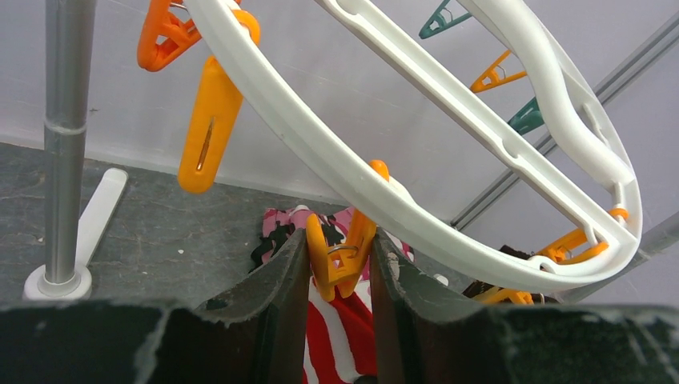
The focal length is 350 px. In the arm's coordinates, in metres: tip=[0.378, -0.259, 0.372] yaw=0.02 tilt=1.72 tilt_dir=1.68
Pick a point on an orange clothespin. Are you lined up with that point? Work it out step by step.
Orange clothespin: pixel (340, 252)
Where the gripper would land, going straight down: below the image
Error right in the image ≈ -0.004 m
Error up in the image ≈ -0.018 m (as if seen from straight overhead; perspective puts the point's pixel above the landing spot)
Image right, in the arm's axes = (cos(yaw), sin(yaw)) = (cos(0.02), sin(0.02)) = (1.000, 0.020)
Image up, in the arm's axes = (-sin(yaw), cos(yaw)) = (-0.020, 1.000)
Move = error right × image right + error up × image up = -0.004 × (1.000, 0.020) + (-0.018) × (-0.020, 1.000) = (-0.004, -0.018) m
Target = tip + move = (0.378, -0.259) + (-0.004, -0.018) = (0.374, -0.277) m
Distance to move = √((-0.004)² + (-0.018)²) = 0.018 m
Lined up (within 0.02 m)? 0.018 < 0.02, so yes
